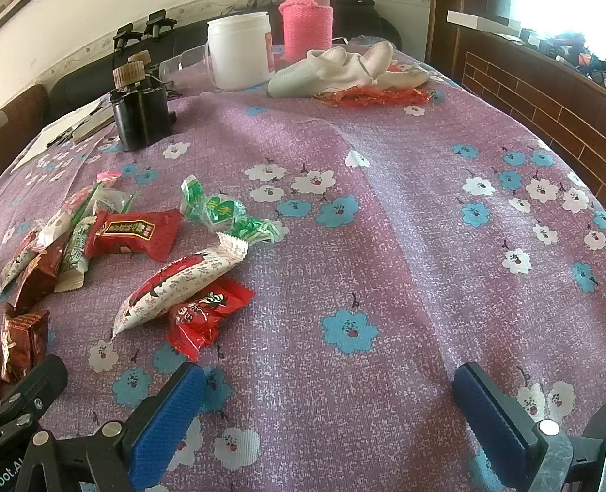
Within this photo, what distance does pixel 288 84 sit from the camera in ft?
0.900

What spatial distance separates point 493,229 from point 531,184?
0.242 ft

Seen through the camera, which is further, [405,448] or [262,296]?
[262,296]

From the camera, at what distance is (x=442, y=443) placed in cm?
8.4

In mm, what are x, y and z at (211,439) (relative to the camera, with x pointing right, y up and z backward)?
(-37, -73, -93)

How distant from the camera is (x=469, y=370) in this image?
8.9cm

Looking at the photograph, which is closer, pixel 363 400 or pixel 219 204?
pixel 363 400

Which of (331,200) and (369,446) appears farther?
(331,200)

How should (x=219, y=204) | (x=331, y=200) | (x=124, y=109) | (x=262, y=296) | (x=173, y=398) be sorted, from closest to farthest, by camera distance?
(x=173, y=398) → (x=262, y=296) → (x=219, y=204) → (x=331, y=200) → (x=124, y=109)

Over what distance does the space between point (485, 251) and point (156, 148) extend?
11.24 inches

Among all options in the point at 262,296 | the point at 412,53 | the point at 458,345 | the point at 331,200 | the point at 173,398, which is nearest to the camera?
the point at 173,398

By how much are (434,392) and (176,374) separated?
3.89 inches

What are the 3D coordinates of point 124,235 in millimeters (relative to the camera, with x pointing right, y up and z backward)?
(-106, 9, -154)

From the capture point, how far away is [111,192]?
0.189 meters

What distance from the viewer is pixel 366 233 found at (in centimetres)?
15.7

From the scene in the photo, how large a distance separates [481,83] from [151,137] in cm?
112.0

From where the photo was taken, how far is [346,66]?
0.849 ft

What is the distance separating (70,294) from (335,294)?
6.58 inches

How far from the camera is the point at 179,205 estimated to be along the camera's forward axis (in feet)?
0.621

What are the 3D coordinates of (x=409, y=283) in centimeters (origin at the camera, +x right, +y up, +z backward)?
(5.0, -1.7, -13.5)

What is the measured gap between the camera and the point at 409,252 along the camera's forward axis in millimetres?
147

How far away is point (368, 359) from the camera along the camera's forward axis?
112mm

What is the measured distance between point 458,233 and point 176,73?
41.6cm
